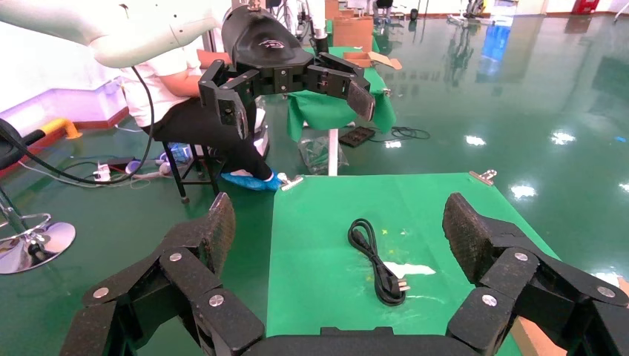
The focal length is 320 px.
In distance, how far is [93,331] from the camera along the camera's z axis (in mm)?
73

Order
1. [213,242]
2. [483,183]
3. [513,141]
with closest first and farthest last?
[213,242]
[483,183]
[513,141]

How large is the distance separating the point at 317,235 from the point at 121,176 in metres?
1.97

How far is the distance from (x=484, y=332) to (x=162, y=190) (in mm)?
2211

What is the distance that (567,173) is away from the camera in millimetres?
2044

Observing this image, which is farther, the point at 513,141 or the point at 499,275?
the point at 513,141

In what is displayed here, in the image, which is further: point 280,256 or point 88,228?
point 88,228

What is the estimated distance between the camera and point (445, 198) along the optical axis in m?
0.82

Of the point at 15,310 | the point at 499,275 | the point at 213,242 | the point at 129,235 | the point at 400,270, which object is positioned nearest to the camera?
the point at 499,275

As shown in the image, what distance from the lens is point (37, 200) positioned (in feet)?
6.48

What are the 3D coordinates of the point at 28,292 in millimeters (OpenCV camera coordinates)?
(-1267, 488, 1410)

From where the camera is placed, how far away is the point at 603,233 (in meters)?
1.61

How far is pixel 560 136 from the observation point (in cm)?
245.2

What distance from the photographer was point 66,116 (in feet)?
8.85

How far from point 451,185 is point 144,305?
0.88 metres

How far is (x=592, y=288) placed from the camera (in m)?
0.09

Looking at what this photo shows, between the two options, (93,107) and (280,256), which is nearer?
(280,256)

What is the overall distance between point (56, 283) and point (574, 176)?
2.91m

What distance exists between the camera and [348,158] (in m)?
2.24

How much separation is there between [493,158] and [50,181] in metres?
3.01

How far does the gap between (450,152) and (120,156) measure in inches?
94.70

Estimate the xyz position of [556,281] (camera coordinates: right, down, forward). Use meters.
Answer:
(0.070, 0.029, 0.093)

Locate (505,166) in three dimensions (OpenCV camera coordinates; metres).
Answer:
(1.252, -0.100, 2.132)
